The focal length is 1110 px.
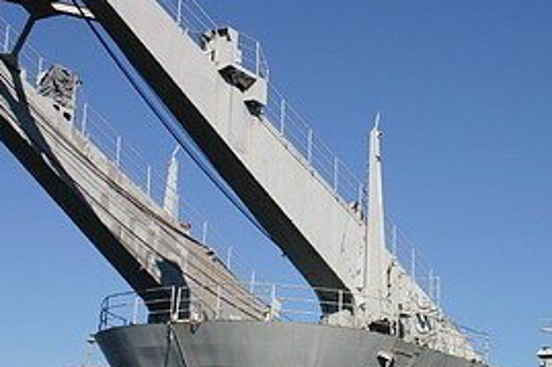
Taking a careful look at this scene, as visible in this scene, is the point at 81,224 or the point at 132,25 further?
the point at 81,224

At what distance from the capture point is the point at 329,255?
2040 centimetres

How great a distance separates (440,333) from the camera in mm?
21350

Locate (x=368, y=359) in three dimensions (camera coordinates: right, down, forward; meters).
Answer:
(1.56, 2.98, 18.63)

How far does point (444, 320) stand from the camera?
2186cm

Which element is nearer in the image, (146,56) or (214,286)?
(146,56)

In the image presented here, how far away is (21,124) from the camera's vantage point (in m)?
19.5

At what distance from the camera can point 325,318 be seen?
20.1 m

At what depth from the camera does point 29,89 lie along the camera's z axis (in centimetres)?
1990

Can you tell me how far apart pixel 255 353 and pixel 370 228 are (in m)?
3.57

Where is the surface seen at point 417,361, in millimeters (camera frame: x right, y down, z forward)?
(2465, 3110, 19141)

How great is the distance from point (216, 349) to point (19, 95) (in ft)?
18.4

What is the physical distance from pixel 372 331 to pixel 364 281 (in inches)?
51.8

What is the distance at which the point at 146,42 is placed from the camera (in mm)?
17565

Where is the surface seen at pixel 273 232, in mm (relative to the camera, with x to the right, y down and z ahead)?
(-29, 904, 20321)

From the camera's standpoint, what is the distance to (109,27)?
17.5m

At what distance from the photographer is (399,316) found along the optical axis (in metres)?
19.9

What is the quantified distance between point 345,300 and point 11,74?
717 centimetres

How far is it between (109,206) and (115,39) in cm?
421

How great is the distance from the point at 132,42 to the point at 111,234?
15.2 feet
